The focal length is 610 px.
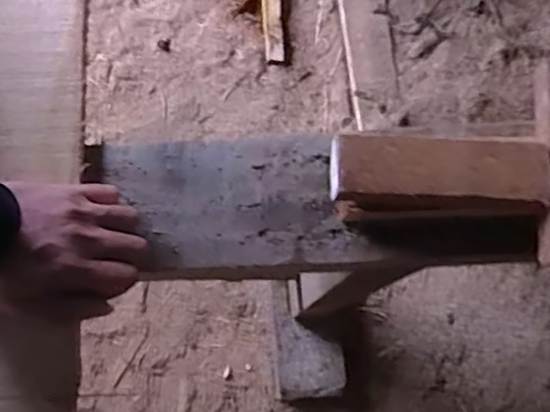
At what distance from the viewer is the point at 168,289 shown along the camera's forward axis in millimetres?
1158

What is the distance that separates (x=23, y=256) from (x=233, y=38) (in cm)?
97.6

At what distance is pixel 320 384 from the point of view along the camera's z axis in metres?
1.080

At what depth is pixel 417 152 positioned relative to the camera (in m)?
0.417

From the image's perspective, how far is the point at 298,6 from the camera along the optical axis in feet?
4.391

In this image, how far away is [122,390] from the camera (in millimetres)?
1110

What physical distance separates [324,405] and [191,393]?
9.75 inches

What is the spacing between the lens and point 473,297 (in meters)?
1.191

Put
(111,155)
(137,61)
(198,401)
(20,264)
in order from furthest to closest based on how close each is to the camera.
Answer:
(137,61), (198,401), (111,155), (20,264)

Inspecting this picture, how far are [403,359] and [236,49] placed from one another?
0.703 meters

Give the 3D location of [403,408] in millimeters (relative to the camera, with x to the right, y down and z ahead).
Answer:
(231, 368, 1128)

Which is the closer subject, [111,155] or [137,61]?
[111,155]

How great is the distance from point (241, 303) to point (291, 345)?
0.447 ft

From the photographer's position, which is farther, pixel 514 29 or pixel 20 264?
pixel 514 29

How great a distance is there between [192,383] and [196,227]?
2.438ft

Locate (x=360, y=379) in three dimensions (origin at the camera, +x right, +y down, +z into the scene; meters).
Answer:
(0.156, 0.324, 1.148)

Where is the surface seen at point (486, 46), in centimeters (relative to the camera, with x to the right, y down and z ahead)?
(44.4, -33.8, 135.4)

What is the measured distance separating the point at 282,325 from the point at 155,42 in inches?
25.47

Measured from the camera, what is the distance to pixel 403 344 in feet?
3.815

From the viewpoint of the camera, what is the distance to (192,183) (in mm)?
471

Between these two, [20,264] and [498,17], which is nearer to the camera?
[20,264]

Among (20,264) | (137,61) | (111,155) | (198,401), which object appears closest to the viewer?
(20,264)

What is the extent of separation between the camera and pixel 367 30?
4.332 feet
